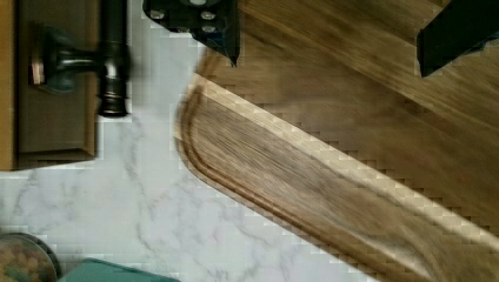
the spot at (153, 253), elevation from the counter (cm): 0
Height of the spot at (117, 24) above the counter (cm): 8
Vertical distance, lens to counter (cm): 36
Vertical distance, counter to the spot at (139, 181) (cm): 0
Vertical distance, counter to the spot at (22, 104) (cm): 11
